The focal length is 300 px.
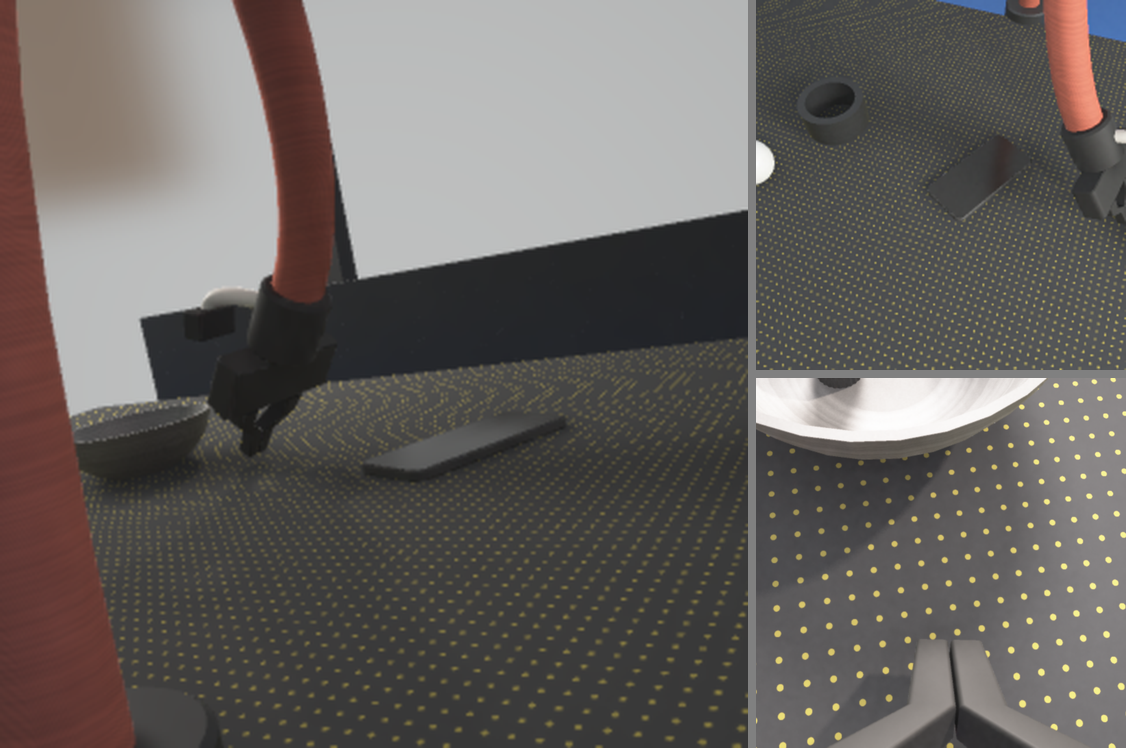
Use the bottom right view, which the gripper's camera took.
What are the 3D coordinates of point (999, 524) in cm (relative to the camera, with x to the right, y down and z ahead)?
(2.3, -1.5, 11.8)

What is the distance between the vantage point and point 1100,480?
0.417 feet

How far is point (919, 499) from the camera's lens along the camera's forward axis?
11.7cm

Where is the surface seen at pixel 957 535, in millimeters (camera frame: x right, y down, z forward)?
(6, -11, 116)

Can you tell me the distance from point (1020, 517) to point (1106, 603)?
4.5cm

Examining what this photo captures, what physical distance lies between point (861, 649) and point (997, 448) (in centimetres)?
9.7

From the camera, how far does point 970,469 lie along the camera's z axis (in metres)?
0.12

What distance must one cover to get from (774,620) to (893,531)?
5.4 cm

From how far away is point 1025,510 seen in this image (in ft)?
0.40

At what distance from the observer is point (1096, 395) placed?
0.14m

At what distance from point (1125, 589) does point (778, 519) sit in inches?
5.30

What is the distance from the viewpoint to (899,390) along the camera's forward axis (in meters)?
0.12

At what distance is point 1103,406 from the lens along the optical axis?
5.36 inches

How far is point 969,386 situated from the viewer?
0.12 metres

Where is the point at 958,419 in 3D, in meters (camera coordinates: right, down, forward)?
(0.004, -0.037, 0.076)

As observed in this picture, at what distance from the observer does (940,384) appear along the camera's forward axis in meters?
0.13
